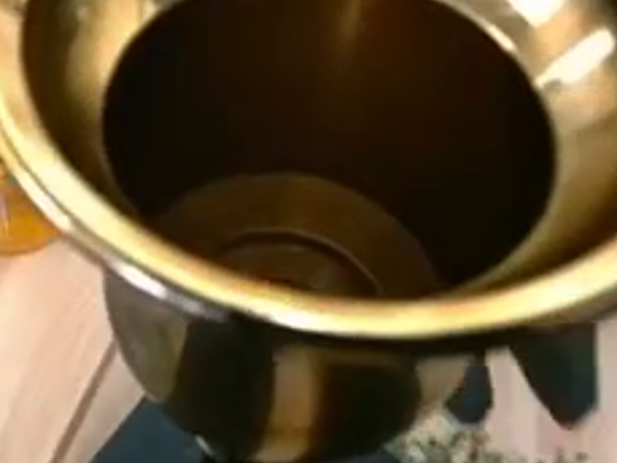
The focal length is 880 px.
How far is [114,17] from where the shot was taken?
7.9 cm

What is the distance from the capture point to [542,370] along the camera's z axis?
19.7cm

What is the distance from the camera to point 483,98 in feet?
0.28

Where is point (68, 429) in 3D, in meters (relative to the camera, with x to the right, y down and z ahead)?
(-0.124, 0.103, 0.436)

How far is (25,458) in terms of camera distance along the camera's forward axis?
41.9 centimetres

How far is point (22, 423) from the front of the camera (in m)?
0.44

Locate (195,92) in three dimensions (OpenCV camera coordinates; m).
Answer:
(-0.012, -0.014, 0.088)

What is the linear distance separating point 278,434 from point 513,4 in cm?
4.5

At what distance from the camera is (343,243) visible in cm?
9.6

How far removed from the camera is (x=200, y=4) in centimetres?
8.4

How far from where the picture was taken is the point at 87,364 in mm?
470

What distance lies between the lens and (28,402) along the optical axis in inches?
17.69

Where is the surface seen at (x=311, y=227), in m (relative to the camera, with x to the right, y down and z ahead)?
(0.000, 0.000, 0.096)
